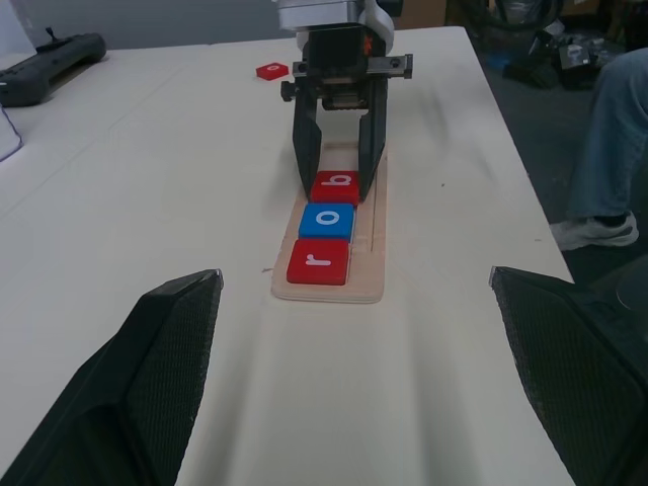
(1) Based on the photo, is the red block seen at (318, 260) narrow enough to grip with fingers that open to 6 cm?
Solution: yep
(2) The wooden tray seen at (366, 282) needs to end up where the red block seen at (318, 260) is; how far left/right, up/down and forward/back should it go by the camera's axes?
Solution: 2.5 cm to the left / 1.1 cm up / 0.9 cm forward
